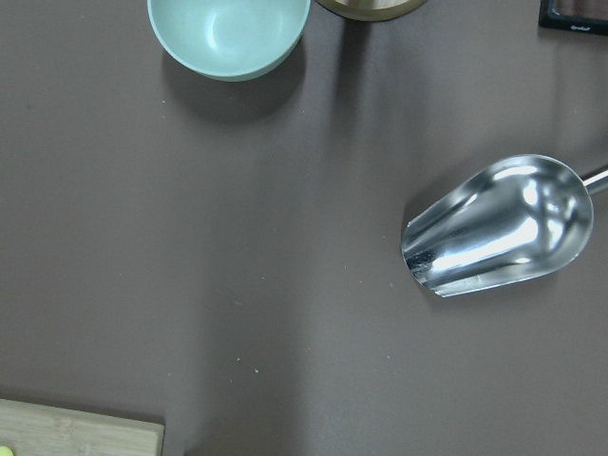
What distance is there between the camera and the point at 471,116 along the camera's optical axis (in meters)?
0.39

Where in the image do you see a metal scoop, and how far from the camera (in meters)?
(499, 228), 0.364 meters

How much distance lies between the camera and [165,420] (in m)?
0.39

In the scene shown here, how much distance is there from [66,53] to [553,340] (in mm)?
518

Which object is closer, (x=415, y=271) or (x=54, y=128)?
(x=415, y=271)

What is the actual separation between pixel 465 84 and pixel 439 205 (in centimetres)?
11.7

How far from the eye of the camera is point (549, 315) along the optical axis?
38.0cm

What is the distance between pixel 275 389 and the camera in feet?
1.28

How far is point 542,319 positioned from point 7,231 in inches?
19.45

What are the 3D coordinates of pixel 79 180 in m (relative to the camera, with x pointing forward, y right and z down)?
(0.412, -0.212, -0.043)

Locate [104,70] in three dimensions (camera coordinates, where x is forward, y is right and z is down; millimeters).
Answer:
(417, -190, -148)

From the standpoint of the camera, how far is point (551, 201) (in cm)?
35.5

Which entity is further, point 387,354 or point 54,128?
point 54,128

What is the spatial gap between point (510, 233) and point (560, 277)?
0.07 metres

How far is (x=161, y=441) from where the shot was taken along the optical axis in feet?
1.27

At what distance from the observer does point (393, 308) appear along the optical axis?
388mm

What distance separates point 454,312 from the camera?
38.5 cm
